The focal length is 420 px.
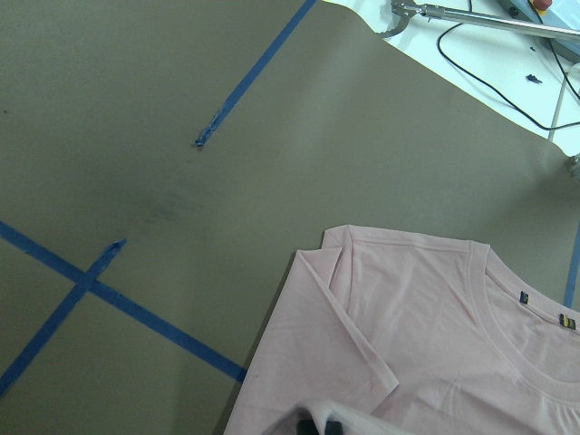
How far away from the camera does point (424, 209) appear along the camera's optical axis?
428 millimetres

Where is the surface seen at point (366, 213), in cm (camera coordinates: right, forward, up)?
(7.4, 40.9, 0.6)

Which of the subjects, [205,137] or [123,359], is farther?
[205,137]

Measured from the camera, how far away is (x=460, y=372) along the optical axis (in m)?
0.372

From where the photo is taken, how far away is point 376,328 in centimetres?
36.6

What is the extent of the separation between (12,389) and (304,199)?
267 mm

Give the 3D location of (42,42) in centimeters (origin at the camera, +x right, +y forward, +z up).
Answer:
(-22.9, 38.7, 16.4)

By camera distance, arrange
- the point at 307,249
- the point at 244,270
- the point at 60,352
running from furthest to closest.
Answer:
the point at 307,249 → the point at 244,270 → the point at 60,352

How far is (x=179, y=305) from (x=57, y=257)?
0.326 feet

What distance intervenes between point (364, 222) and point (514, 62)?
0.526m

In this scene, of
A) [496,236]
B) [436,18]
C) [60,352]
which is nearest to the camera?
[60,352]

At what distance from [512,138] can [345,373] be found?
347 millimetres

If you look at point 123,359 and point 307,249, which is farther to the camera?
point 307,249

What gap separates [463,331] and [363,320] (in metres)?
0.099

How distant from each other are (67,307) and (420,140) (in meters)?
0.373

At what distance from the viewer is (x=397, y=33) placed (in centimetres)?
65.5

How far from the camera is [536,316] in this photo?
41.3cm

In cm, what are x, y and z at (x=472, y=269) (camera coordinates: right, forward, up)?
(17.9, 41.4, -4.9)

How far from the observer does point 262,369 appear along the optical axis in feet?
1.077

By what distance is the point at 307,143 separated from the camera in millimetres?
421

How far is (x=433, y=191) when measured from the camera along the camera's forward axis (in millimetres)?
439

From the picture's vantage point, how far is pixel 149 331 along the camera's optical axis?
0.319 metres

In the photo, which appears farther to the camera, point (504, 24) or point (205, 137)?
point (504, 24)
